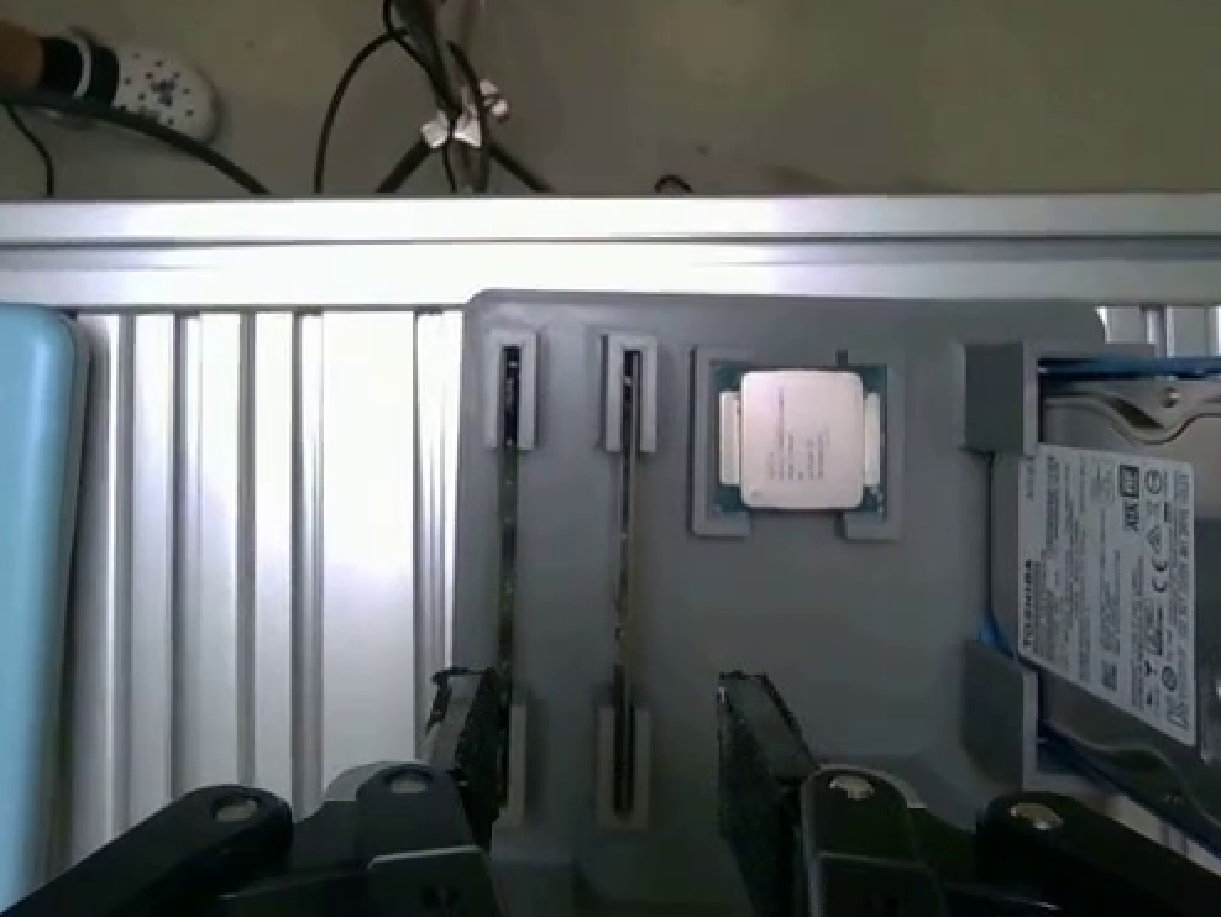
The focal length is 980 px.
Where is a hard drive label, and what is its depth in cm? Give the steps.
Location: (1106, 520)
Opposite edges: (1107, 453), (1107, 700)
Size in the image = 700 - 453 = 247 px
Real size ≈ 6.1 cm
Distance from the camera = focal length * real size / size in the image = 980 * 6.1 / 247 = 24.2 cm
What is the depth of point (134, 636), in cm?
31.3
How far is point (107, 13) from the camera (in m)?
1.205
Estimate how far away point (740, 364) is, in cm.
30.1
